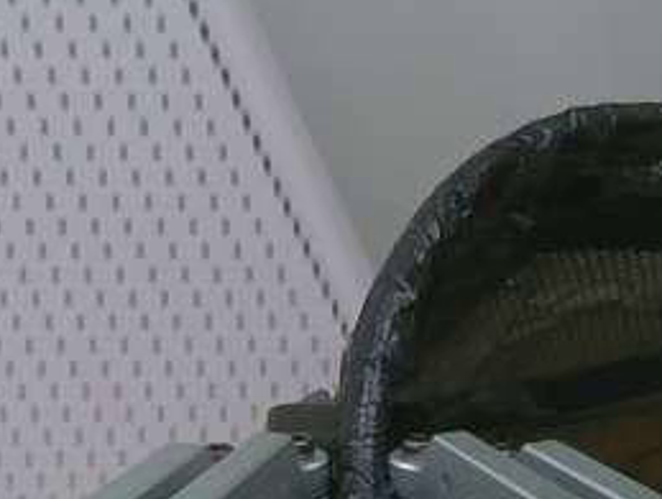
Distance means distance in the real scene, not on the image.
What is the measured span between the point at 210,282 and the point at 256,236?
0.115 feet

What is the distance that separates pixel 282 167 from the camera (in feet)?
1.63

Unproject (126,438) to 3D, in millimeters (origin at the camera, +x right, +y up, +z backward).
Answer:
(-114, -104, -519)

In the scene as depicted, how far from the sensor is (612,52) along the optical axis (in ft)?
3.05

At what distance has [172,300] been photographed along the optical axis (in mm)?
501

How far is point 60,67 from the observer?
466 mm

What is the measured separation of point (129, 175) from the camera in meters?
0.48

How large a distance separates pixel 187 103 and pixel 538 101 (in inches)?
21.06

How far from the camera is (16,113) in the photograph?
46.7cm

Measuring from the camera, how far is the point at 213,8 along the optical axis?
0.47 metres

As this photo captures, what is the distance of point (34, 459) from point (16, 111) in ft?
0.63

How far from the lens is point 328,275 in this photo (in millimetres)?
512

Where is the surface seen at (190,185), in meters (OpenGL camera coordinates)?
(-0.076, 0.034, -0.493)

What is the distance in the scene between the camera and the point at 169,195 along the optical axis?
49.2 cm

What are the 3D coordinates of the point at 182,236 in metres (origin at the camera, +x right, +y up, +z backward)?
(-0.080, 0.007, -0.496)
